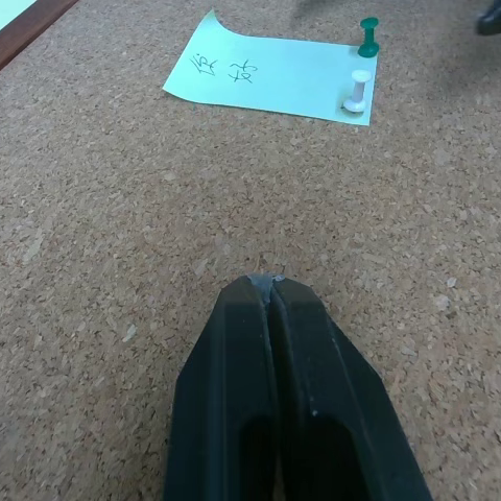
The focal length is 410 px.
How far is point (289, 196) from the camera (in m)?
0.125
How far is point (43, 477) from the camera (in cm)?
8.5
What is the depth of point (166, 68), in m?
0.168
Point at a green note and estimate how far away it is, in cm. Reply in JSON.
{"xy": [228, 68], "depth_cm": 16.5}
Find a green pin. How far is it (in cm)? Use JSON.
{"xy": [368, 49], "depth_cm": 16.2}
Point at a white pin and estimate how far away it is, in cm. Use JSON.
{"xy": [355, 104], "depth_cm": 14.3}
